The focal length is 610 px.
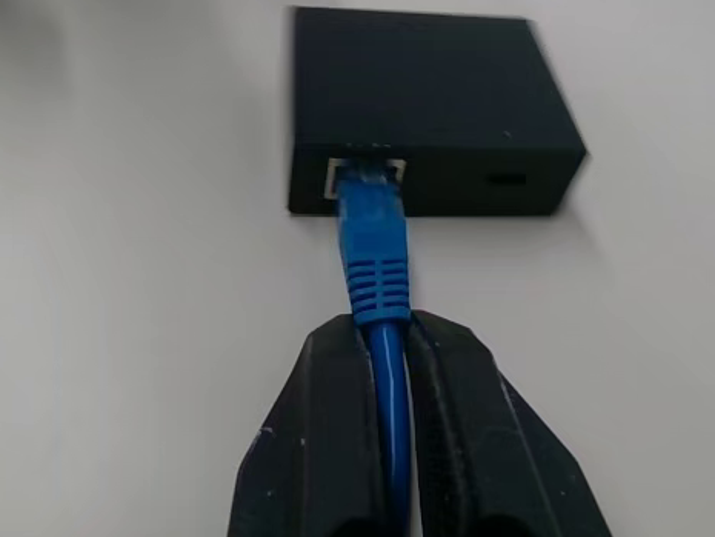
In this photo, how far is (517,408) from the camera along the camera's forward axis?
7.2 centimetres

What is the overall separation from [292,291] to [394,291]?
25 mm

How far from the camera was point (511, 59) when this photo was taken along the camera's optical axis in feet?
0.41

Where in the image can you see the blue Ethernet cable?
[375,240]

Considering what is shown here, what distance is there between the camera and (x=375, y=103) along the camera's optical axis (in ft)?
0.37

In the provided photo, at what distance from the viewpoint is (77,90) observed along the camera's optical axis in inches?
5.32

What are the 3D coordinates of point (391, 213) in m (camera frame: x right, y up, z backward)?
(0.006, 0.009, -0.103)

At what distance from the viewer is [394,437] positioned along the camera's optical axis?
0.08 metres

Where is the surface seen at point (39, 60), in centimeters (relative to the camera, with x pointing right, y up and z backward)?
(-7.5, 4.9, -14.0)

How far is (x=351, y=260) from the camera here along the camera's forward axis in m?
0.10

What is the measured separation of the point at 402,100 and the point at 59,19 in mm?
96

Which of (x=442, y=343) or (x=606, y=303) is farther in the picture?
(x=606, y=303)

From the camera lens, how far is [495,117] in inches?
4.46

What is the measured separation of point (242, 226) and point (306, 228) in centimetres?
1.3

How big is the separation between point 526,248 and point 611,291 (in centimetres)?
1.8

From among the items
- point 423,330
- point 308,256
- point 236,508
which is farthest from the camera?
point 308,256

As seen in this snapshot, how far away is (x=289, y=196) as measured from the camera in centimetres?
11.9

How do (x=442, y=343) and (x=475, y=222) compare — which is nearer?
(x=442, y=343)
